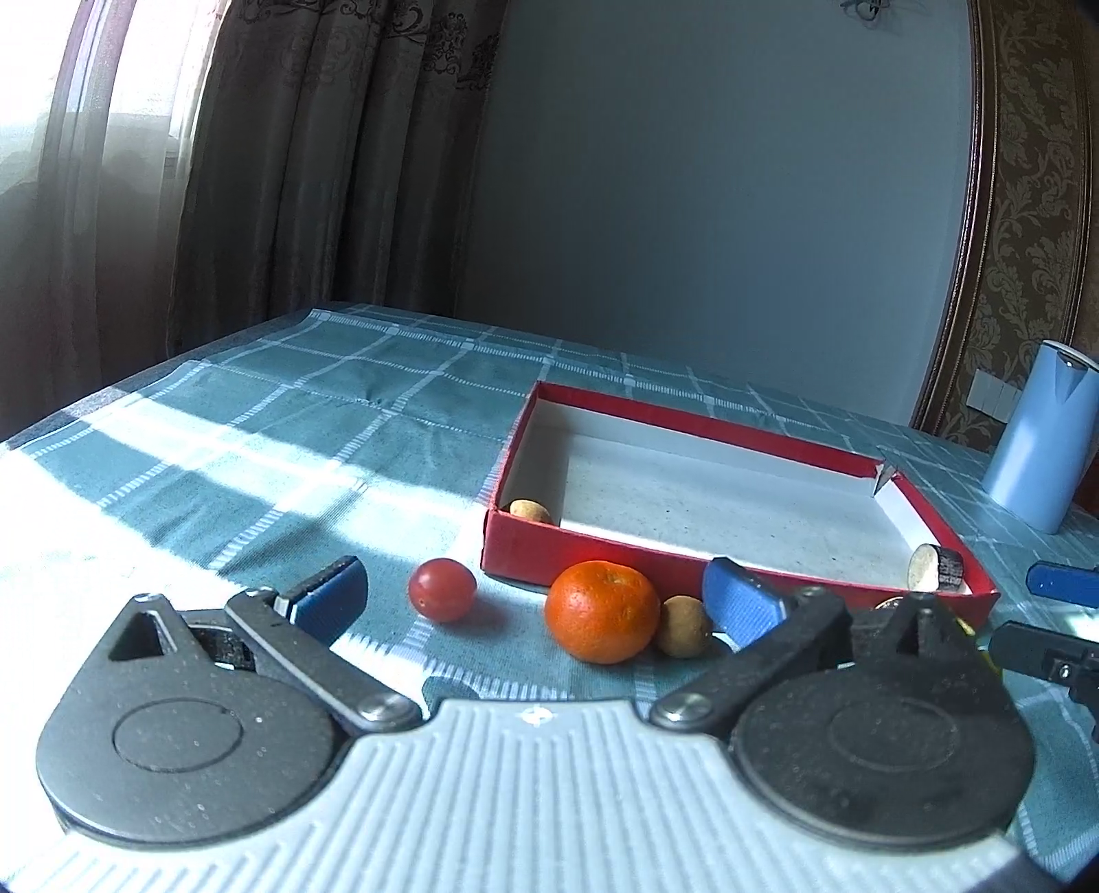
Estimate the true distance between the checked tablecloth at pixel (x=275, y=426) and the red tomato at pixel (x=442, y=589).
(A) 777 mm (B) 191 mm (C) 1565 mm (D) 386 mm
B
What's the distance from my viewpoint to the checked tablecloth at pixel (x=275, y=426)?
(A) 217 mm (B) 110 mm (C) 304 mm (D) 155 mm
C
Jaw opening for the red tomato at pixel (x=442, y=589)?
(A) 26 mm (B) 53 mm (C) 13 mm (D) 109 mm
A
